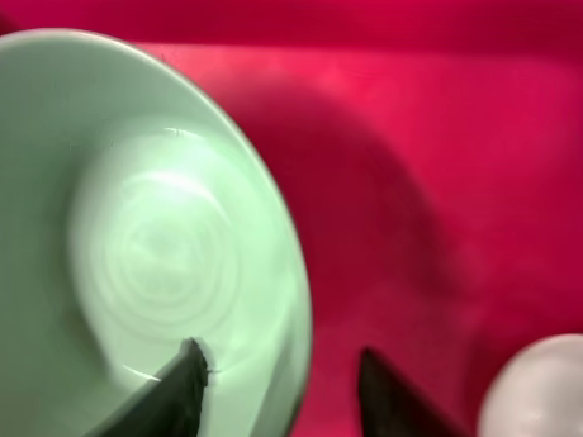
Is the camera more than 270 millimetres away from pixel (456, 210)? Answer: no
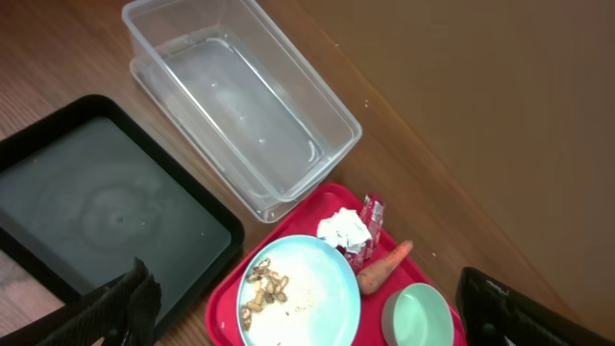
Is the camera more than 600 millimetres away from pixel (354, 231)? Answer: no
